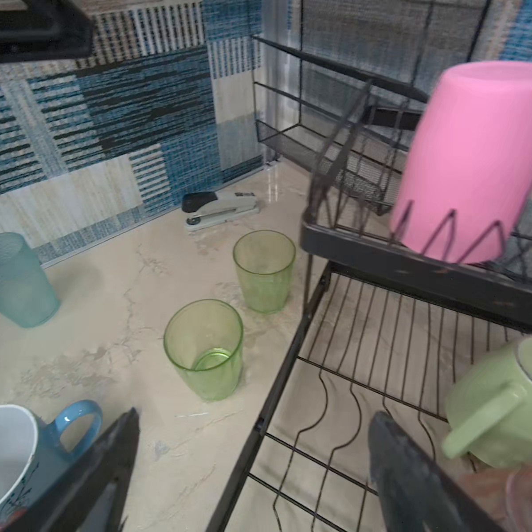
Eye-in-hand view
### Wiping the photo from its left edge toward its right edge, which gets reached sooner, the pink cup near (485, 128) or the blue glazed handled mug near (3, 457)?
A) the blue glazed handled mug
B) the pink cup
A)

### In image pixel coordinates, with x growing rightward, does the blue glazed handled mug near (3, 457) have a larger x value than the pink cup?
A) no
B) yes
A)

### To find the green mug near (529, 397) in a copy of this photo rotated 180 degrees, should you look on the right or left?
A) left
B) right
A)

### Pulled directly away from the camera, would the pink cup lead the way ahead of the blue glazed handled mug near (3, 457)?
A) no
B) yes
A)

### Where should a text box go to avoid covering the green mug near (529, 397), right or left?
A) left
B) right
A)

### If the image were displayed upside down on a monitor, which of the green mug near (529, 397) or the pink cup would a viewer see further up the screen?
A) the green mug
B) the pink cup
A)

